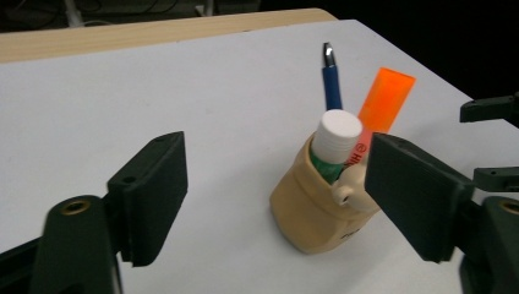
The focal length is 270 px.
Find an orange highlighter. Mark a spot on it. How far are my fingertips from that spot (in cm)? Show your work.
Where the fingertips would meet: pixel (283, 162), depth ≈ 11.2 cm
Orange highlighter: pixel (393, 82), depth ≈ 17.2 cm
Ahead = object depth − fingertip depth = 17.2 − 11.2 = 6.0 cm
Right of the fingertips ≈ 7.8 cm
Down from the fingertips ≈ -4.8 cm
Straight-line distance = √(ahead² + right² + down²) = √(6.0² + 7.8² + (-4.8)²) = 10.9 cm
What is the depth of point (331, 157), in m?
0.168
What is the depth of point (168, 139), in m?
0.096
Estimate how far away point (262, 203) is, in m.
0.234
